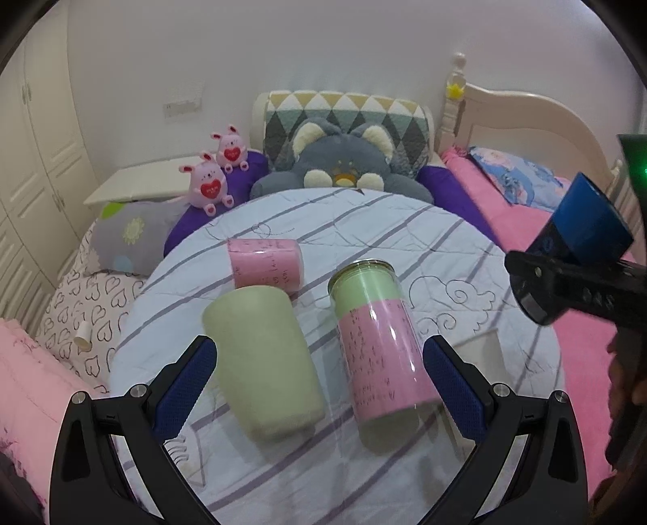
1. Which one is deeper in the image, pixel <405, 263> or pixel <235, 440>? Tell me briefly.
I'd go with pixel <405, 263>.
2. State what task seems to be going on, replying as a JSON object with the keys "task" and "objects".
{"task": "picking up and moving cups", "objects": ["dark blue cup", "pale green cup", "pink and green container", "small pink container"]}
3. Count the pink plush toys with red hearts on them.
Two plush toys
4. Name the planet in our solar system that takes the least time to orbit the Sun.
Mercury orbits the Sun in the least time.
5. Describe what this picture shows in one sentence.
A gripper reaches over a round, cloth-covered surface holding several cups and containers in a bedroom, while another gripper on the right holds a dark blue cup.
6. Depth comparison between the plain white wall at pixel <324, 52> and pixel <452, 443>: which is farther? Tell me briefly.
The plain white wall at pixel <324, 52>.
